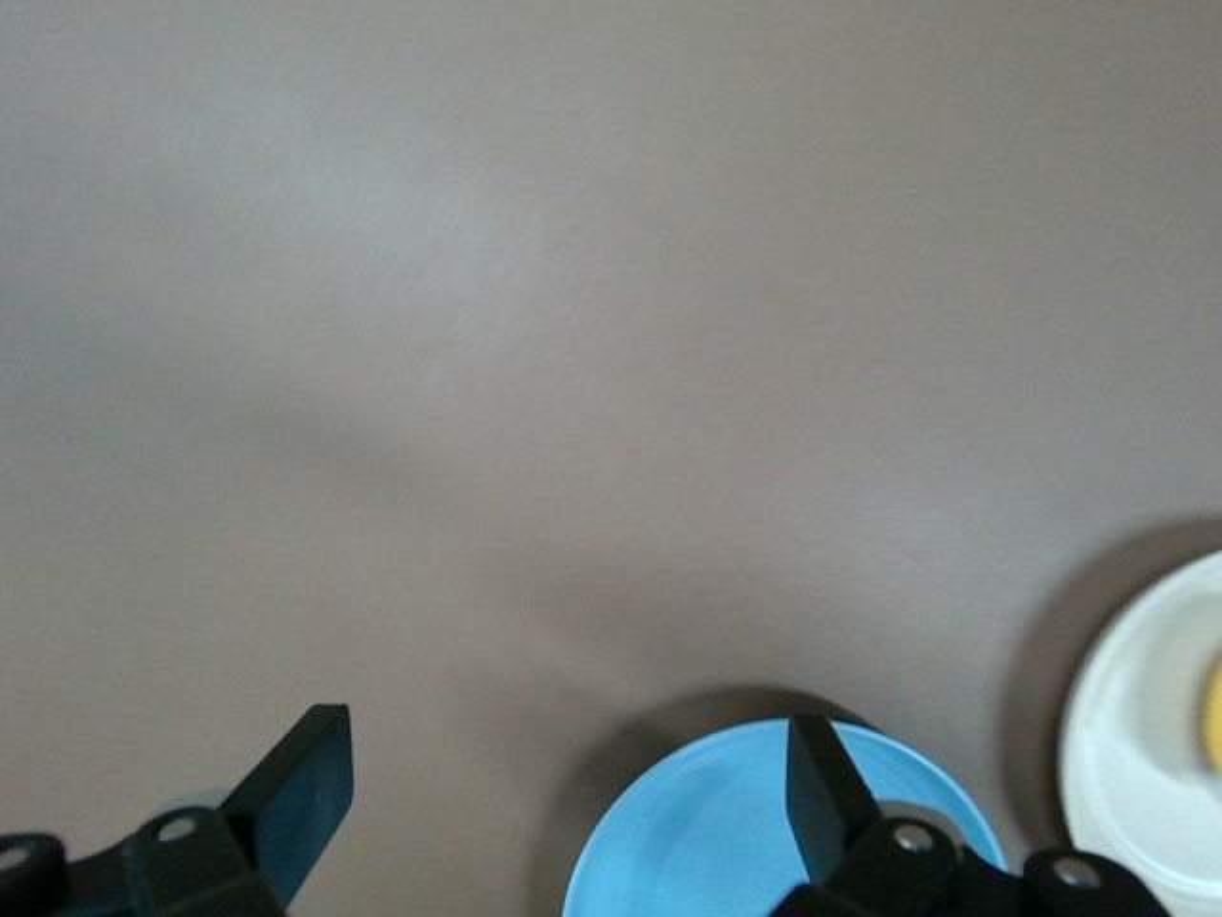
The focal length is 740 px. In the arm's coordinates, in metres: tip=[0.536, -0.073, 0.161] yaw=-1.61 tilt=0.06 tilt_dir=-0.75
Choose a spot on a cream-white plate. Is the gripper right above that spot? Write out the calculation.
Cream-white plate: pixel (1137, 767)
Spot straight below the gripper: (580, 590)
Offset right in the image ≈ 0.252 m
Offset up in the image ≈ -0.086 m
Image right, in the arm's axes = (cos(yaw), sin(yaw)) = (cos(-1.61), sin(-1.61)) = (-0.039, -0.999)
Image up, in the arm's axes = (-sin(yaw), cos(yaw)) = (0.999, -0.039)
Move = offset right · image right + offset up · image up = 0.252 · (-0.039, -0.999) + (-0.086) · (0.999, -0.039) = (-0.096, -0.248) m
Target = tip + move = (0.536, -0.073) + (-0.096, -0.248) = (0.440, -0.321) m
Distance to move = √((-0.096)² + (-0.248)²) = 0.266 m
Lined up (within 0.02 m)? 0.266 ≥ 0.02, so no
